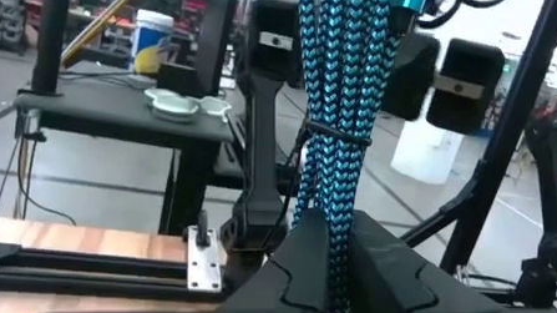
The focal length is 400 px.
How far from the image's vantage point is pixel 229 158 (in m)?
1.077

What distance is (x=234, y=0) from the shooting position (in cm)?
90.0

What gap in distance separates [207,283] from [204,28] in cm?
69.9

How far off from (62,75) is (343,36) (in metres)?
1.177

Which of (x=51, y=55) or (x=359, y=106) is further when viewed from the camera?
(x=51, y=55)

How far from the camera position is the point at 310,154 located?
9.8 centimetres

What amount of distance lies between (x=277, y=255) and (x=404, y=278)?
0.077 ft

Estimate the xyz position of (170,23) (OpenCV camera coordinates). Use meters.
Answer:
(-0.344, -0.426, 1.306)

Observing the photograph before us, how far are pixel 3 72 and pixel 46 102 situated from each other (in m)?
4.877

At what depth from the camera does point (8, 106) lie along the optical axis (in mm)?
3856

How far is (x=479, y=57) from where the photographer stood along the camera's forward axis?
26.4 centimetres

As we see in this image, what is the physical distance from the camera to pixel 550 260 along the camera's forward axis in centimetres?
76.9

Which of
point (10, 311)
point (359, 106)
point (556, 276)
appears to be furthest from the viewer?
point (556, 276)

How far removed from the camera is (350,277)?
89 mm

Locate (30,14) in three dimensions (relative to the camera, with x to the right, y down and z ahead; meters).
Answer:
(-3.131, -1.798, 5.232)

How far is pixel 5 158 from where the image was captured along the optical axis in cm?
283.9

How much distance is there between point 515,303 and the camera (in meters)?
0.800

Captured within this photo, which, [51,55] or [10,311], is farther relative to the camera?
[51,55]

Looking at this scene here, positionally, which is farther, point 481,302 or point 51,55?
point 51,55

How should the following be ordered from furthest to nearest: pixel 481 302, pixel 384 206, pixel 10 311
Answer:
pixel 384 206 → pixel 10 311 → pixel 481 302

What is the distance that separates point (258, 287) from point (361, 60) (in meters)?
0.056

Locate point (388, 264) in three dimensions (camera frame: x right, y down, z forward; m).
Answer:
(0.020, 0.020, 0.072)

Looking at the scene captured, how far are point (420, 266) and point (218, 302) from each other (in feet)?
1.963
